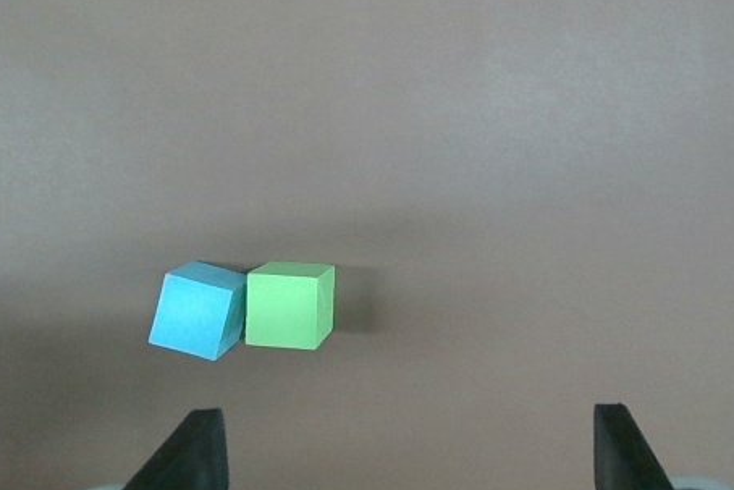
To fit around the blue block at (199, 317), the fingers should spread 0.069 m.
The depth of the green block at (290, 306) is 0.512 m.
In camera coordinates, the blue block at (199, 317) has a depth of 0.516 m.
